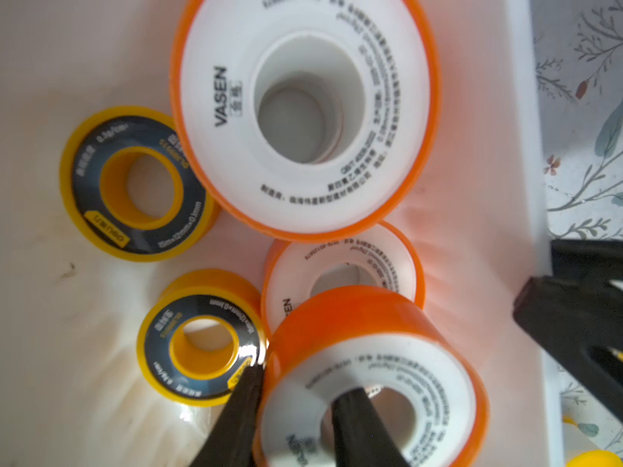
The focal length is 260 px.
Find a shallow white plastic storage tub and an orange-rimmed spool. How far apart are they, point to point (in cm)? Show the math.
Shallow white plastic storage tub: at (54, 399), depth ≈ 8.5 cm
Orange-rimmed spool: at (321, 198), depth ≈ 6.9 cm
Offset in the image plane ≈ 10.5 cm
Depth offset = 8.5 - 6.9 = 1.6 cm
Total distance = sqrt(offset in the image plane^2 + depth offset^2) = sqrt(10.5^2 + 1.6^2) = 10.6 cm
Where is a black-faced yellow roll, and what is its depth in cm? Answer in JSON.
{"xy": [124, 133], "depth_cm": 9.6}
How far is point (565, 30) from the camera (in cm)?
12.0
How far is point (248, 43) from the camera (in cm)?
6.1
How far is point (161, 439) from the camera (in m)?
0.122
